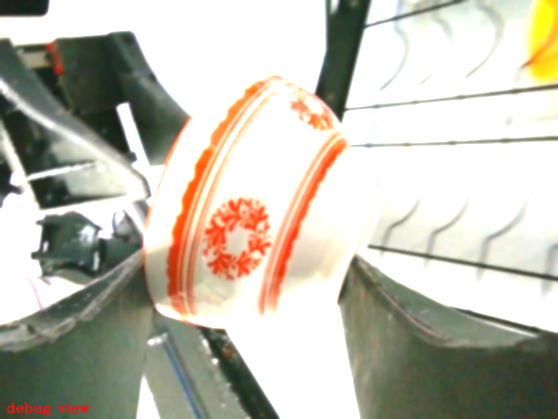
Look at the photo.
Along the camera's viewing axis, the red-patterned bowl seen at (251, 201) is 110 mm out.
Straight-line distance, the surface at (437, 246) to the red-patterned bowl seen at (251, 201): 213 mm.
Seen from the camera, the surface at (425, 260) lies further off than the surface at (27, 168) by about 80 mm.
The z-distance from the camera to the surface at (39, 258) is 436 mm.
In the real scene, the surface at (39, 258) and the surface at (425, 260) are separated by 429 mm, point to point.
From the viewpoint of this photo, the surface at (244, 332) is 409 mm away.
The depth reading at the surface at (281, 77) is 129 mm.
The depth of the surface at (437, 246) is 282 mm.
